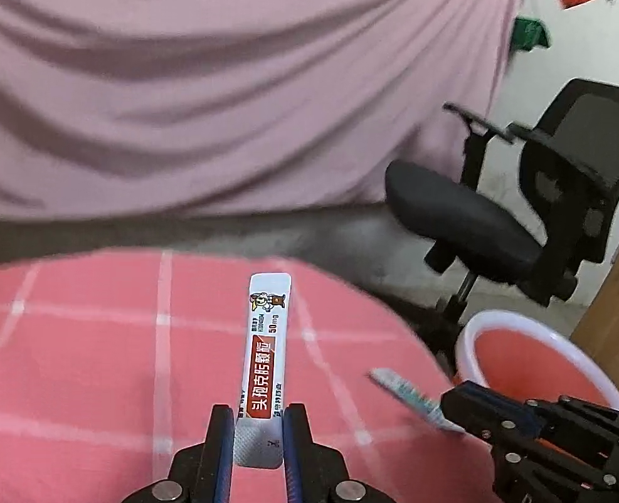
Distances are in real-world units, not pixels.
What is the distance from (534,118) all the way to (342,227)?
87.3 centimetres

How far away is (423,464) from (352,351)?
10.0 centimetres

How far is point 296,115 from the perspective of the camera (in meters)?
0.971

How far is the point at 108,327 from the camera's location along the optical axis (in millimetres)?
213

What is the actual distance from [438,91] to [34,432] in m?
1.203

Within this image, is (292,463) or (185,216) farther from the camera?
(185,216)

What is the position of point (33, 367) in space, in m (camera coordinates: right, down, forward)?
(-0.147, 0.058, 0.160)

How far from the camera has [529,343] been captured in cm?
42.8

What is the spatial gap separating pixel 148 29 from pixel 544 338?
95.4 centimetres

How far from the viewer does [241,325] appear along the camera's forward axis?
25.5 cm

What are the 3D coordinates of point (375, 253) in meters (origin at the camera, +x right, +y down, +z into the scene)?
(0.232, 0.004, 1.346)

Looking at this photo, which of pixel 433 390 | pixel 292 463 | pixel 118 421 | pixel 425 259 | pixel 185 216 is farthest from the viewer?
pixel 185 216

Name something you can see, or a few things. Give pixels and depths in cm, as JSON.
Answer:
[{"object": "pink checked worktop", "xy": [1, 429], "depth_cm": 11.8}, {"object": "red-and-white sachet", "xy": [266, 354], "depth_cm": 12.7}]

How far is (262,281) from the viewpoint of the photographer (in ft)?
0.485

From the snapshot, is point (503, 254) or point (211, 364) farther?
point (503, 254)

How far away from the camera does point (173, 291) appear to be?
262 millimetres

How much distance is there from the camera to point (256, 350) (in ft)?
0.420

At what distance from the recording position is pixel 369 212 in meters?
1.248
